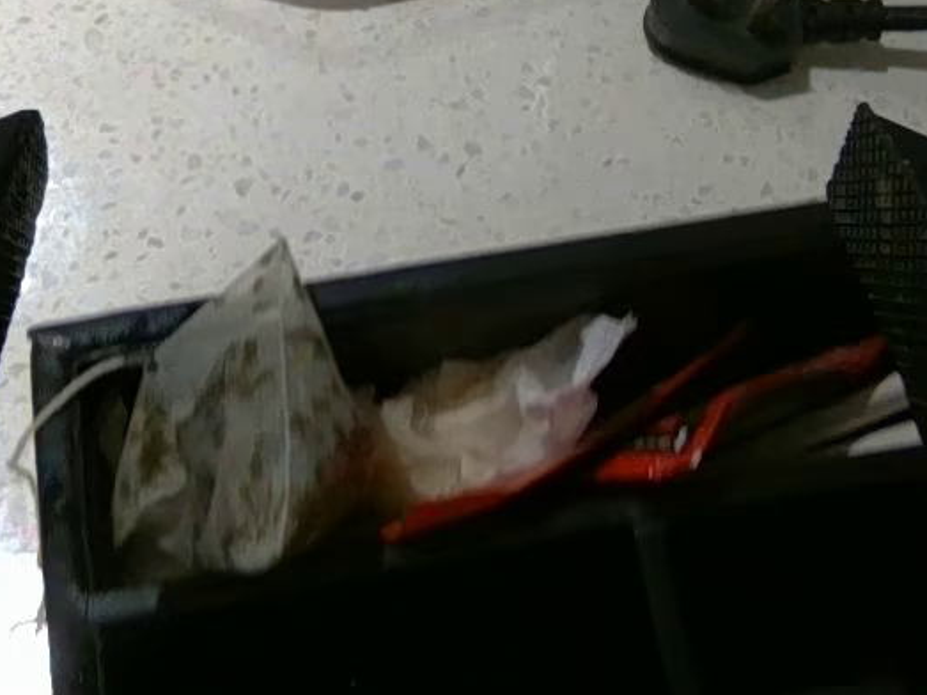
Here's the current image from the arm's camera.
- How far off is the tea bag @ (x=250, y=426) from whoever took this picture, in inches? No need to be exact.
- ~6 in
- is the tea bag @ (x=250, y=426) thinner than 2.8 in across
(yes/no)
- Yes
